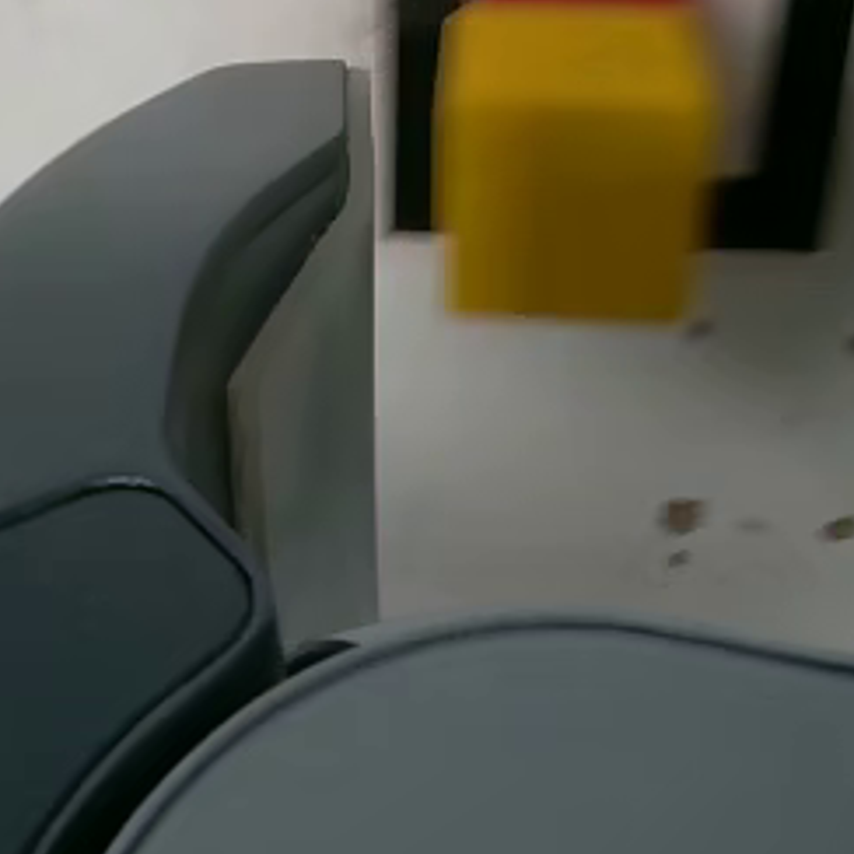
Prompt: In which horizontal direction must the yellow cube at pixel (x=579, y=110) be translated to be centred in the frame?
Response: left

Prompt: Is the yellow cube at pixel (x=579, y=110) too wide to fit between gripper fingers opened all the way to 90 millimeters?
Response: No.

